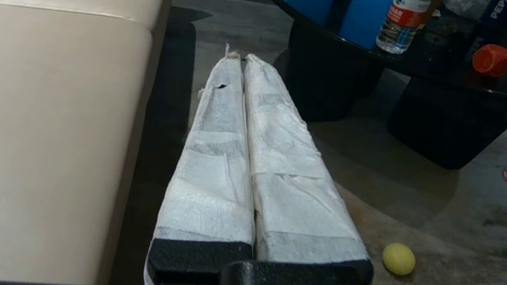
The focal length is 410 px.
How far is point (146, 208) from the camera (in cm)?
94.8
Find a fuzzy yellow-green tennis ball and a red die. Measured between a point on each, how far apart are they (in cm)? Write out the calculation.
Fuzzy yellow-green tennis ball: at (399, 257), depth ≈ 88.6 cm
Red die: at (493, 61), depth ≈ 77.7 cm
Offset in the image plane ≈ 44.0 cm
Depth offset = 88.6 − 77.7 = 10.9 cm
Total distance = √(offset in the image plane² + depth offset²) = √(44.0² + 10.9²) = 45.3 cm
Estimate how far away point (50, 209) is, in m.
0.41
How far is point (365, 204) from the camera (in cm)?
106.2
